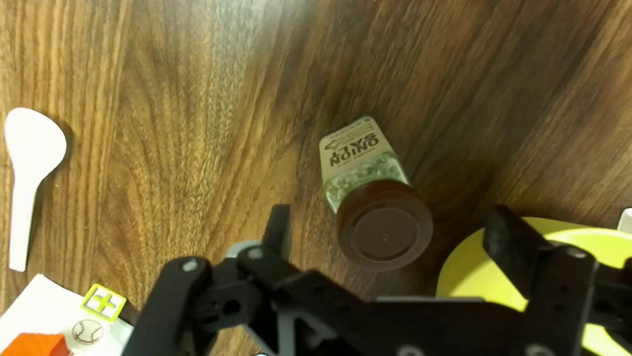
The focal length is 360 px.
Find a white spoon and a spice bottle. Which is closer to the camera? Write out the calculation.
White spoon: pixel (34, 148), depth ≈ 24.4 cm
Spice bottle: pixel (365, 153), depth ≈ 19.1 cm
Depths: 19.1 < 24.4
Closer to the camera: spice bottle
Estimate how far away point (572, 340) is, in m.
0.072
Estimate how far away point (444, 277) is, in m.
0.284
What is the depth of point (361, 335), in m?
0.073
